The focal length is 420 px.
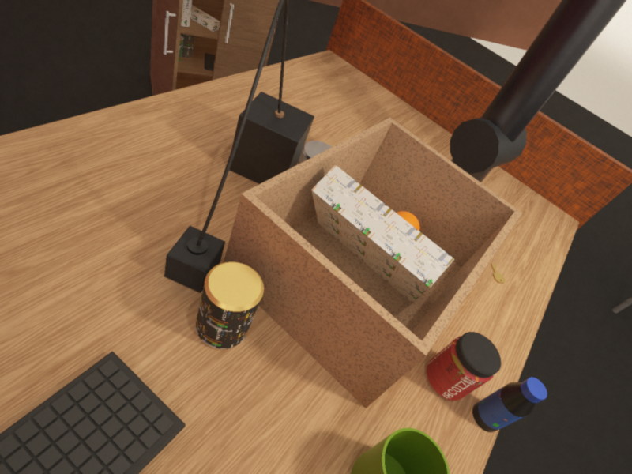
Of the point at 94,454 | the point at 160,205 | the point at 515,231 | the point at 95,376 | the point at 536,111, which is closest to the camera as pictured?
the point at 94,454

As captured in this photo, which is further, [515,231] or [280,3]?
[515,231]

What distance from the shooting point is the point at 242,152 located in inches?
30.66

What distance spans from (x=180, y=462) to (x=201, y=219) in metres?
0.378

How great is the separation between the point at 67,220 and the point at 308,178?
37.1cm

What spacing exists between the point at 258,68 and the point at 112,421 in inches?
17.35

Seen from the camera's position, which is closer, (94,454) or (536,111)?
(94,454)

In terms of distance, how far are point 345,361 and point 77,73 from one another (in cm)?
212.6

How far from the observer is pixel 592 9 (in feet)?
2.163

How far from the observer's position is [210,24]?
1.911m

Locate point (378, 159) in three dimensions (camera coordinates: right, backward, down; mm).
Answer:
(129, -853, -158)

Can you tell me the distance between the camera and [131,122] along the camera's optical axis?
0.817 metres

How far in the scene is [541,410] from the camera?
63.11 inches

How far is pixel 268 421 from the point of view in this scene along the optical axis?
53.4cm

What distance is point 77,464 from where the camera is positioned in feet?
1.407

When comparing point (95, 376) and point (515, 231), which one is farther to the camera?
point (515, 231)

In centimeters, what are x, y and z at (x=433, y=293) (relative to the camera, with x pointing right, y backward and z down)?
(21.8, -77.3, 10.5)

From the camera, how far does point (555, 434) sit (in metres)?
1.553

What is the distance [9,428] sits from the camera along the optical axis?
1.421 ft

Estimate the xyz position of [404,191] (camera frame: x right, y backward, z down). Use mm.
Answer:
(181, -848, -92)

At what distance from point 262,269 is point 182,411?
205 millimetres

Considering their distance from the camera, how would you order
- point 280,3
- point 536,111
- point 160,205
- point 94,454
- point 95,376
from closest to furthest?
point 94,454 → point 95,376 → point 280,3 → point 160,205 → point 536,111

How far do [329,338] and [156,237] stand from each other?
1.048 ft
